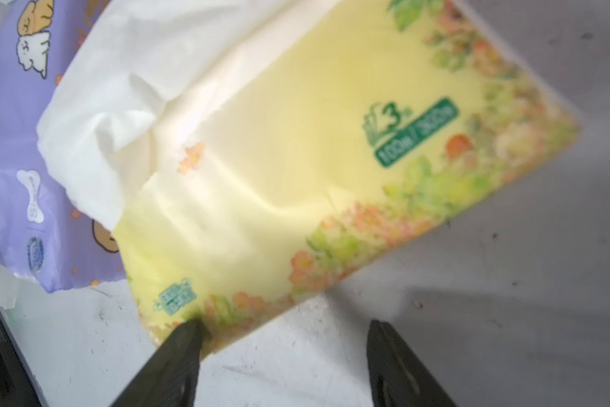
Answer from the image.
jaw alignment to the yellow pack located at (308, 158) - Right 0 centimeters / up 6 centimeters
fingertip plane to the purple pack located at (18, 158) - 5 centimeters
left/right shift for the purple pack located at (18, 158) - Left 12 centimeters
estimated depth of the yellow pack located at (308, 158) - 7 centimeters
